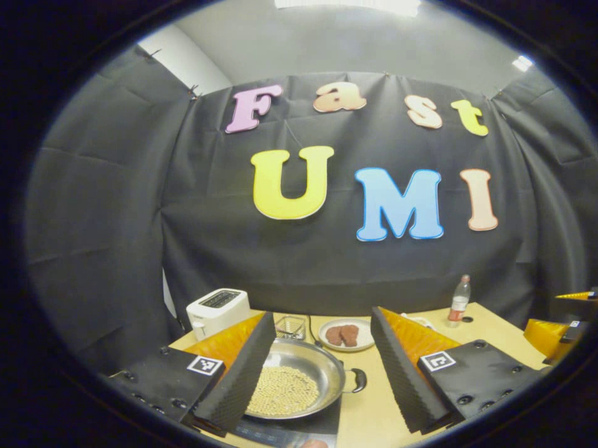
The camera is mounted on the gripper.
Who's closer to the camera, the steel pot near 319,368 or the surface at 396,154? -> When the steel pot near 319,368 and the surface at 396,154 are compared by distance to the camera, the closer is the steel pot near 319,368.
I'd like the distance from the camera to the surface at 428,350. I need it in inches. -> The camera is separated from the surface at 428,350 by 2.6 inches.
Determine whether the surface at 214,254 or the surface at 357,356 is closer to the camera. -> Of the surface at 214,254 and the surface at 357,356, the camera is closer to the surface at 357,356.
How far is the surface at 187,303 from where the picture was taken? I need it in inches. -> From where the picture was taken, the surface at 187,303 is about 34.3 inches away.
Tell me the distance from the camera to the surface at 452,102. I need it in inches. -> The estimated depth of the surface at 452,102 from the camera is 26.7 inches.
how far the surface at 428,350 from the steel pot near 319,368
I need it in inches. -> Taking depth into account, the surface at 428,350 and the steel pot near 319,368 are 15.6 inches apart.
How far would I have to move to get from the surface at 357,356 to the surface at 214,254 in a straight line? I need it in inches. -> Measured point to point, the surface at 357,356 and the surface at 214,254 are 29.1 inches apart.
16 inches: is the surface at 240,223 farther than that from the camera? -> Yes
